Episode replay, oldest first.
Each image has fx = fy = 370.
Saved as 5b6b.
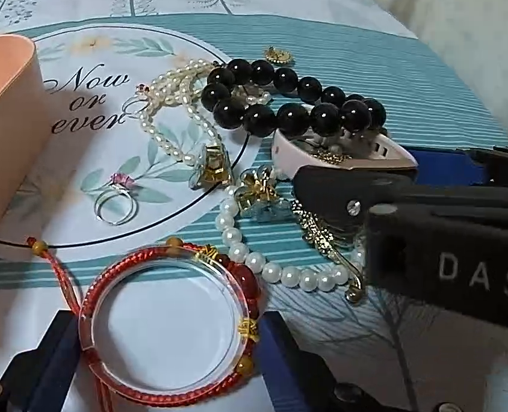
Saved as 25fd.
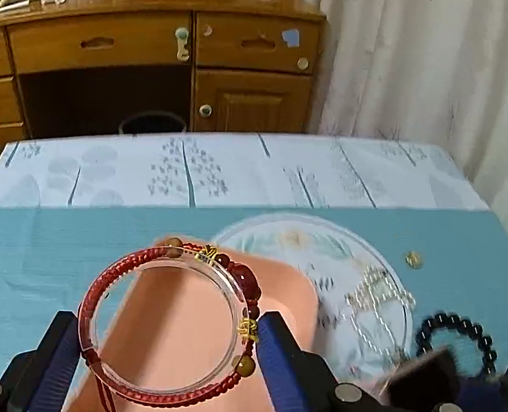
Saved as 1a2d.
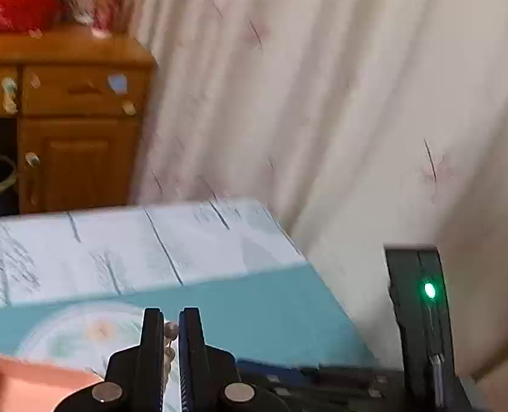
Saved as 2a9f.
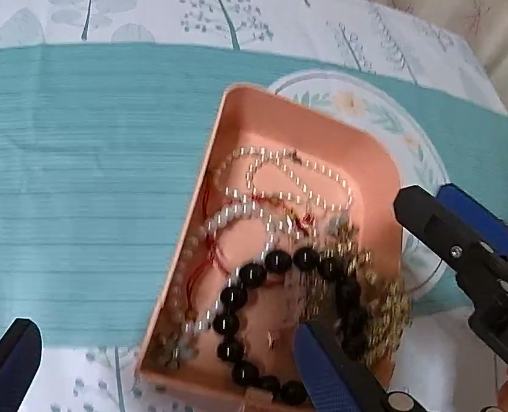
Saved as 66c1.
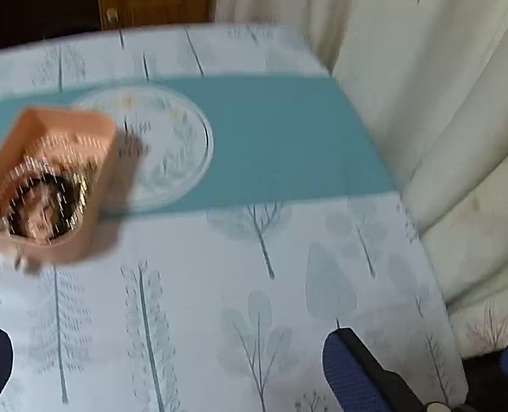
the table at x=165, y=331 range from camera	0.320 meters
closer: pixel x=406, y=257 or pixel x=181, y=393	pixel x=181, y=393
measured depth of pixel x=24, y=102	0.431 meters
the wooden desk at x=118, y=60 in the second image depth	0.865 meters
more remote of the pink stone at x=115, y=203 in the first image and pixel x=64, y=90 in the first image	pixel x=64, y=90 in the first image
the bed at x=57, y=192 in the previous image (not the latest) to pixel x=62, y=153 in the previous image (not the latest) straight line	0.029 meters
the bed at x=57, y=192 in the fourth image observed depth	0.203 meters
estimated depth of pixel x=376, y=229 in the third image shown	0.473 meters
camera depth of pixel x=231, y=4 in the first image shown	0.298 meters
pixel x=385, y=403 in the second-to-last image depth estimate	0.076 meters
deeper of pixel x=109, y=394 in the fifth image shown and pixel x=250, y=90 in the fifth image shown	pixel x=250, y=90 in the fifth image shown
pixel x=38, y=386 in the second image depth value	0.069 meters
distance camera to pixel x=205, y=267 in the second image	0.135 meters
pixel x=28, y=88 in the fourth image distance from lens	0.224 meters
